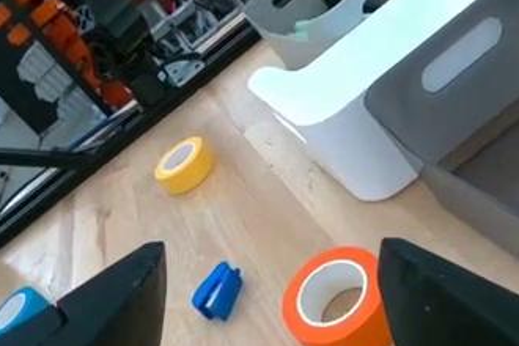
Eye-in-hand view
Putting the orange tape at pixel (343, 342) into the spot the yellow tape at pixel (183, 169) currently occupies means moving it which way in the image, right or left? left
Does the yellow tape at pixel (183, 169) fall short of being as close to the camera as the orange tape at pixel (343, 342)? yes
If a visual-servo error is the yellow tape at pixel (183, 169)'s pixel position minus the orange tape at pixel (343, 342)'s, does the x part of that error point right or left? left
If a grayscale depth render shows close things white and distant things black, which would be whiter, the yellow tape at pixel (183, 169) or the orange tape at pixel (343, 342)? the orange tape
